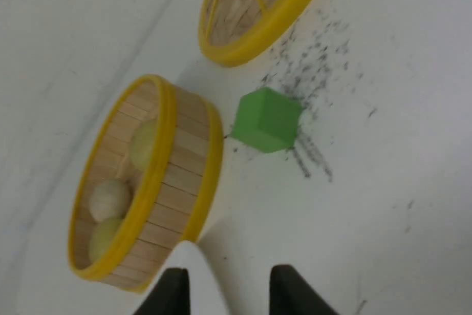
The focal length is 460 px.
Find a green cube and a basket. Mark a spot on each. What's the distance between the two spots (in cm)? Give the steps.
Green cube: pixel (268, 110), depth ~ 32.6 cm
Basket: pixel (172, 189), depth ~ 39.1 cm
Difference in the image plane ~ 9.2 cm
Depth difference = 39.1 - 32.6 = 6.5 cm
Straight-line distance = sqrt(difference in the image plane**2 + depth difference**2) = sqrt(9.2**2 + 6.5**2) = 11.3 cm
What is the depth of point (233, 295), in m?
0.335
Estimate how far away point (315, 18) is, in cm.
37.3
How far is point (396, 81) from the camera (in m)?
0.272
